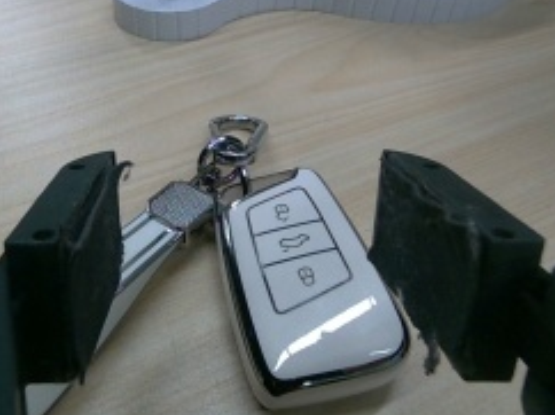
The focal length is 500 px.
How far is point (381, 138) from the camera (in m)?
0.194
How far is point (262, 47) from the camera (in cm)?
24.0
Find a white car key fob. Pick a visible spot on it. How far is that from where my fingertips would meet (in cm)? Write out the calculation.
Where the fingertips would meet: pixel (251, 184), depth ≈ 11.4 cm
White car key fob: pixel (322, 333), depth ≈ 11.9 cm
Ahead = object depth − fingertip depth = 11.9 − 11.4 = 0.5 cm
Right of the fingertips ≈ 1.7 cm
Down from the fingertips ≈ 3.6 cm
Distance = √(ahead² + right² + down²) = √(0.5² + 1.7² + 3.6²) = 4.0 cm
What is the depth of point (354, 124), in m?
0.199
